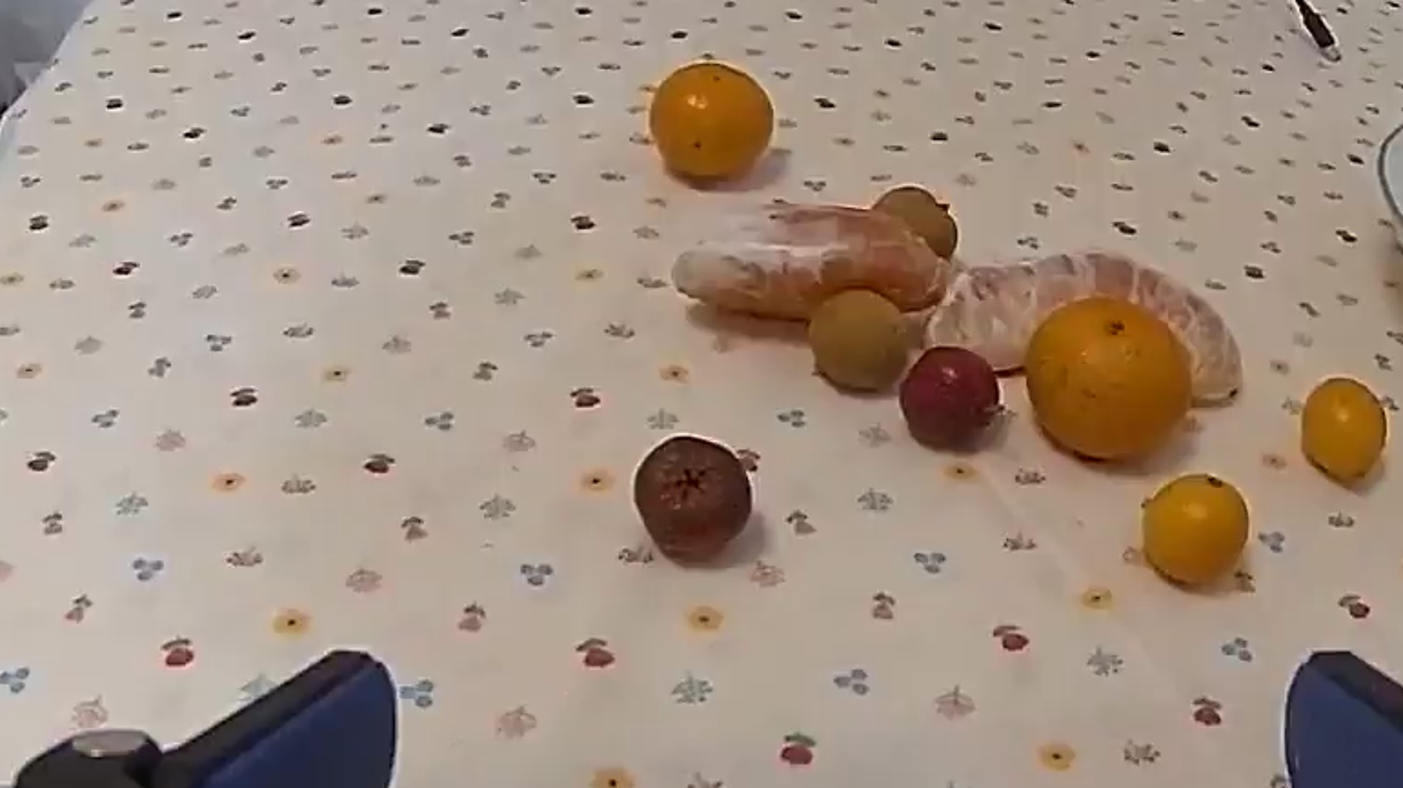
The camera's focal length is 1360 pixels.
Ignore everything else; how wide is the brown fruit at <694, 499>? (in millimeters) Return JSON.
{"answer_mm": 26}
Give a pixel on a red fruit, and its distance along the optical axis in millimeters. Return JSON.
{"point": [950, 395], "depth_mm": 332}
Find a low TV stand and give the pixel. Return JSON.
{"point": null}
